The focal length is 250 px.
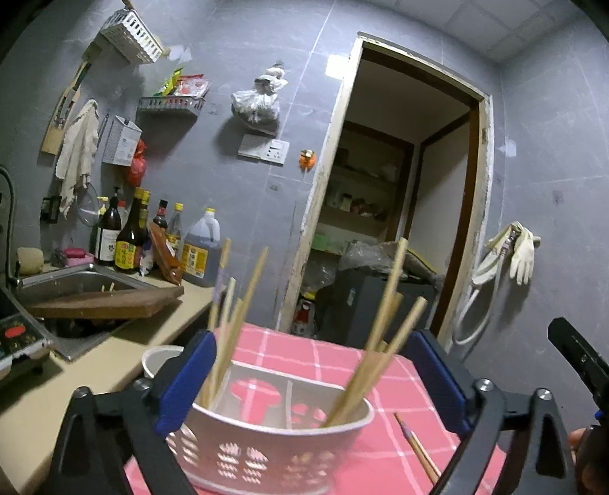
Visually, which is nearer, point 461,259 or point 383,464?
point 383,464

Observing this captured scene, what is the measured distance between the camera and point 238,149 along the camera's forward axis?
2.727 ft

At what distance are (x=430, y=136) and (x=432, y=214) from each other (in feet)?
2.47

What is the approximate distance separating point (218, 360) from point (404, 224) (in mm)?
2145

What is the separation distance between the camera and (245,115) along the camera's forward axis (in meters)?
0.74

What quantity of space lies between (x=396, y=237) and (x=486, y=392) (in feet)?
7.20

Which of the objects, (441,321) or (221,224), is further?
(441,321)

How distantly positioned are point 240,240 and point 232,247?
3.6 centimetres

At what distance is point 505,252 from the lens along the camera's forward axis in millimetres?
724

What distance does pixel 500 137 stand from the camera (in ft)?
2.82

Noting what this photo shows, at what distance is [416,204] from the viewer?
195.1 centimetres

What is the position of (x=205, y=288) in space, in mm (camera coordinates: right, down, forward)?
(-323, 129, 753)

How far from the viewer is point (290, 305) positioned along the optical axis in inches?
34.81

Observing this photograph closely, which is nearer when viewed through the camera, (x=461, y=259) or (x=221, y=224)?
(x=221, y=224)

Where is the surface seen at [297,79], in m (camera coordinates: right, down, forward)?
(-0.033, -0.674, 0.824)

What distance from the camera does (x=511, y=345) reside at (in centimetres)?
63.6

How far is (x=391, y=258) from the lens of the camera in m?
1.40

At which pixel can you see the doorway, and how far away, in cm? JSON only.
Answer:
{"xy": [362, 201], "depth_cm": 220.1}
